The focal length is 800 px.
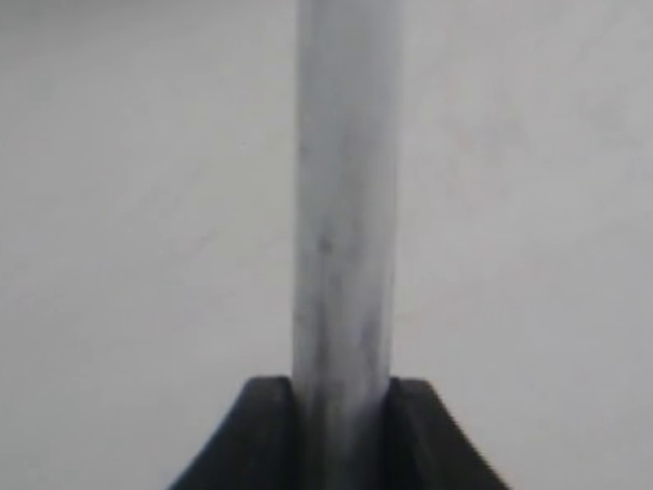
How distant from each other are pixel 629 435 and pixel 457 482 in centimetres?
20.1

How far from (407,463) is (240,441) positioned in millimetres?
20

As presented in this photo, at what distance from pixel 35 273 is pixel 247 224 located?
0.071 metres

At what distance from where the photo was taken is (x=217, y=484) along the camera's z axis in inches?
3.38

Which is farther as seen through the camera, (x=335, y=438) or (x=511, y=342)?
(x=511, y=342)

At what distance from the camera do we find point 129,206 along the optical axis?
259 millimetres

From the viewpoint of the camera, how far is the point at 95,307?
0.265m

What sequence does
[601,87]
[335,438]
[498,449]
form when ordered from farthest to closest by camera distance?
[498,449] → [601,87] → [335,438]

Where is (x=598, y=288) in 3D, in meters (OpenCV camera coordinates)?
(0.087, 0.014, 0.258)

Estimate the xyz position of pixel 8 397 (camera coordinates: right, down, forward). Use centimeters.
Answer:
(-10.5, 5.0, 27.1)

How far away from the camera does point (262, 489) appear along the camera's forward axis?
8.6 centimetres

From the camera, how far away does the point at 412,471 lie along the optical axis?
0.091 meters

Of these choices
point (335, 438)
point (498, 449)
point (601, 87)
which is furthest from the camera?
point (498, 449)

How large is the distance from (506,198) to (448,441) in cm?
16.7

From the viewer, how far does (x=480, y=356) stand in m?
0.263

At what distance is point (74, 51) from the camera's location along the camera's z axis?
25.1 centimetres

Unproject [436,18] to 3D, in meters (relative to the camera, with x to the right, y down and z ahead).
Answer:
(0.034, -0.069, 0.245)

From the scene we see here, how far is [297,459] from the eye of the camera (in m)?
0.104

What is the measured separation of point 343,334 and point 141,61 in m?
0.176

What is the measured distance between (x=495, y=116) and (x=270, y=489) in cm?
18.5

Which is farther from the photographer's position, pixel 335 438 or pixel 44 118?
pixel 44 118

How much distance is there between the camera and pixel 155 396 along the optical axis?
269 millimetres

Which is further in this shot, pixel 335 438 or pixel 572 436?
pixel 572 436
